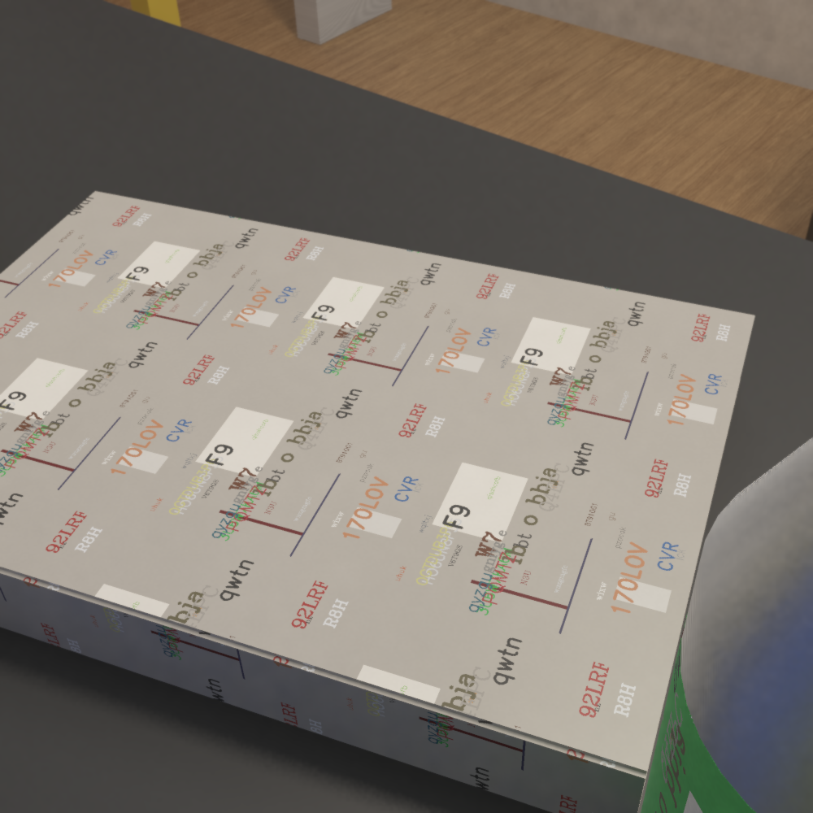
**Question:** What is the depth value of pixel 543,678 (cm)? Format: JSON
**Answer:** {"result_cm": 21.2}

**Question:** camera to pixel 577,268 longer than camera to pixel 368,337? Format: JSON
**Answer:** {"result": true}

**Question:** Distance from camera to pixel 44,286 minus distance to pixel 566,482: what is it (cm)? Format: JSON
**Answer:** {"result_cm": 6.7}

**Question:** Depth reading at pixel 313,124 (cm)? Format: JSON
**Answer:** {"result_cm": 44.3}

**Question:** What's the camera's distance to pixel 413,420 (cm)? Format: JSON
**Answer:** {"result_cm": 27.0}

